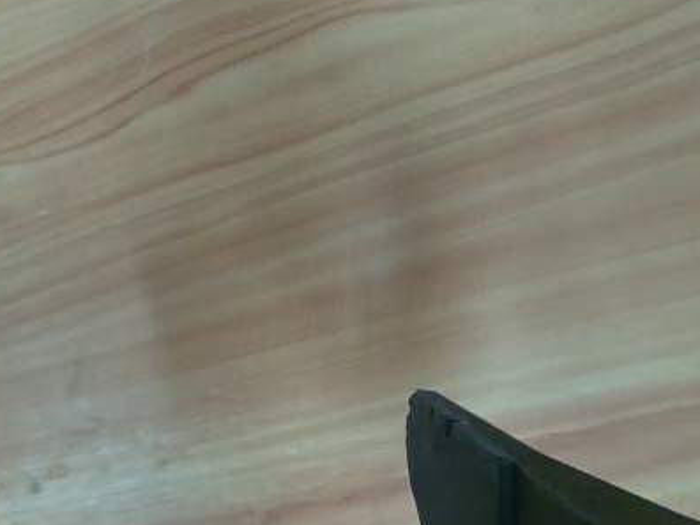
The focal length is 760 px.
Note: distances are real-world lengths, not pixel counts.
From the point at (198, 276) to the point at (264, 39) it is 7 centimeters.
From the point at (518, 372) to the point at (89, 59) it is 15 centimeters.
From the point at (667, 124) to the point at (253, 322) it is 12 centimeters.
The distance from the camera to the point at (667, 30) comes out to 21 centimeters.
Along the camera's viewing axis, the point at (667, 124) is 21 centimeters out.
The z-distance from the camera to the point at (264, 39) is 21 centimeters.
